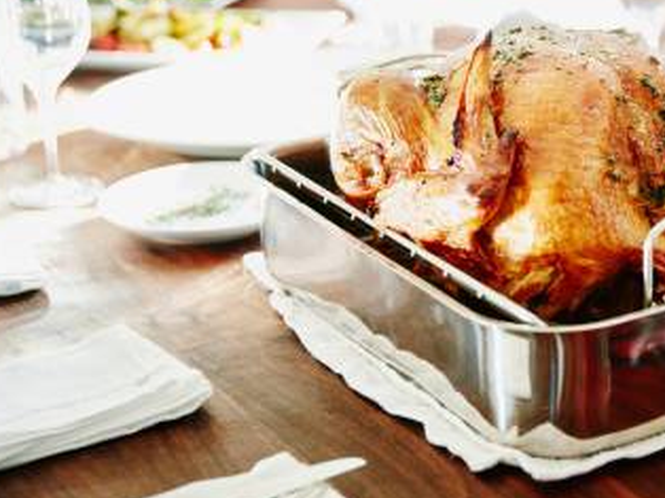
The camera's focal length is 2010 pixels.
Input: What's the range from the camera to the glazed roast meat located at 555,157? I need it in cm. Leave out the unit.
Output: 138.4
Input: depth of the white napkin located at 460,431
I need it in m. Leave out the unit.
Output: 1.347
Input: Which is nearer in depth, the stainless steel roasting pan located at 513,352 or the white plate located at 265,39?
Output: stainless steel roasting pan
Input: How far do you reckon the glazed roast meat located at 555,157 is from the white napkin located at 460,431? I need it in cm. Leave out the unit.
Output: 19.8
